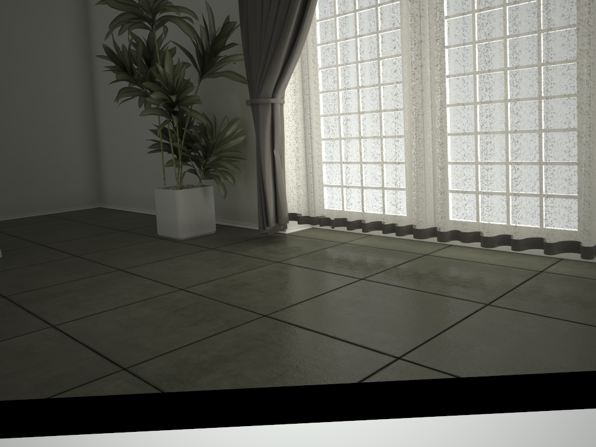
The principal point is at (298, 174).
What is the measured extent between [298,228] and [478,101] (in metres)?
1.68

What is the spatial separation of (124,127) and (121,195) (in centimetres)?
74

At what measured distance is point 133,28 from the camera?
10.9 ft

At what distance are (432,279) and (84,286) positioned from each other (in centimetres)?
169

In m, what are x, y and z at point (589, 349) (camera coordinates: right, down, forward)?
(0.89, 0.53, 1.57)

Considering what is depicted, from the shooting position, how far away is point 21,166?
5.21m

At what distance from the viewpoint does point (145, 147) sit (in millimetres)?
5014

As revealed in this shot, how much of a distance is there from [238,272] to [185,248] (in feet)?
2.57

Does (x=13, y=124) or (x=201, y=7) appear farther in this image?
(x=13, y=124)

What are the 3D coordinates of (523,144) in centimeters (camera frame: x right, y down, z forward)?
(105, -14, 240)

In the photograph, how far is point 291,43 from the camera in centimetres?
316

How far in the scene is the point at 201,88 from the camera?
169 inches

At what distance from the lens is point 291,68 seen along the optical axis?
128 inches

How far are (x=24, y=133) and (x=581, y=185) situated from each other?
502 cm

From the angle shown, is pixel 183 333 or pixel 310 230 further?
pixel 310 230

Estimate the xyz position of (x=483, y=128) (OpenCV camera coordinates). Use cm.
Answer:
(90, -23, 250)

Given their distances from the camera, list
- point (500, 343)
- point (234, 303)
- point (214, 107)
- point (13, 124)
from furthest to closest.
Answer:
point (13, 124)
point (214, 107)
point (234, 303)
point (500, 343)

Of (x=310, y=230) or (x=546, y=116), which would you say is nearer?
(x=546, y=116)

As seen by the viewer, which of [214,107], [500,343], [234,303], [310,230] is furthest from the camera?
[214,107]

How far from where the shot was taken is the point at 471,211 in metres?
2.65

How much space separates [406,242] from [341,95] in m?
1.00

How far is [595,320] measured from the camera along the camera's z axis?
179 centimetres

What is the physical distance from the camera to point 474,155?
8.62 ft
